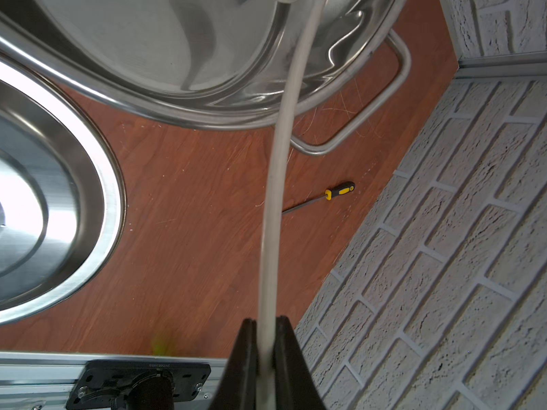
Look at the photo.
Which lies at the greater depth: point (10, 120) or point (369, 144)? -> Point (369, 144).
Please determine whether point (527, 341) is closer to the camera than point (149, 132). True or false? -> False.
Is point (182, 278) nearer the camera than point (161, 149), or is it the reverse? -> Point (161, 149).
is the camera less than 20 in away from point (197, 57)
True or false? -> True.
